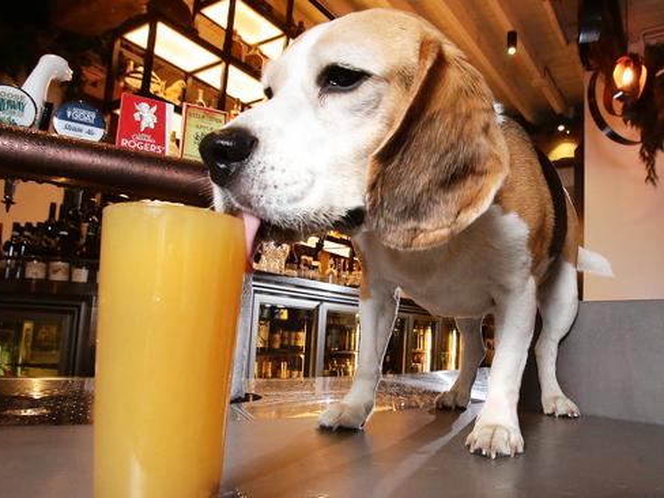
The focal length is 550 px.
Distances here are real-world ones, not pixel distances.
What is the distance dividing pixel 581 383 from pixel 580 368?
3cm

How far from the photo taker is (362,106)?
88 cm

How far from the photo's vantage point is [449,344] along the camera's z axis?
5753mm

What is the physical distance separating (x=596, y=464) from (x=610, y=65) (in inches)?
144

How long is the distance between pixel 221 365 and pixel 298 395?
0.89 m

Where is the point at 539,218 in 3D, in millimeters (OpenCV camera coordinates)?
(415, -61, 1104)

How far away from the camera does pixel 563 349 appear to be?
4.45 ft

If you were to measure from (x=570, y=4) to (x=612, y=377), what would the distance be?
13.1 feet

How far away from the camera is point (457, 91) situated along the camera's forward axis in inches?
32.6

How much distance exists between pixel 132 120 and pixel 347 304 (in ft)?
9.96

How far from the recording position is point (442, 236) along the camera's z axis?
769 mm

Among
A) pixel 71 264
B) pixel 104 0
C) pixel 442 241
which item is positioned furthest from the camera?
pixel 104 0

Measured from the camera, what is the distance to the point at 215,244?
0.44 m

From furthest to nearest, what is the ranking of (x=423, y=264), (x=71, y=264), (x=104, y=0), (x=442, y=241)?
1. (x=104, y=0)
2. (x=71, y=264)
3. (x=423, y=264)
4. (x=442, y=241)

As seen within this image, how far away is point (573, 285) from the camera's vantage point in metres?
1.37

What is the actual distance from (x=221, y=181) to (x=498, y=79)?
16.1ft

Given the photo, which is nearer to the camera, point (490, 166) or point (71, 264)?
point (490, 166)

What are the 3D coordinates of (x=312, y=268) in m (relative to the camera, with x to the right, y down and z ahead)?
(-0.16, 0.16, 4.58)

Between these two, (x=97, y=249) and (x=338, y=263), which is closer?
(x=97, y=249)

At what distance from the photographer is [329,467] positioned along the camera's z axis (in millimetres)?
599

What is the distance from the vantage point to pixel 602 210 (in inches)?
189

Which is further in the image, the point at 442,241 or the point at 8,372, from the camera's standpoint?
the point at 8,372

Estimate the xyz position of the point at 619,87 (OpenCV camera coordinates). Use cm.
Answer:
(192, -107, 368)
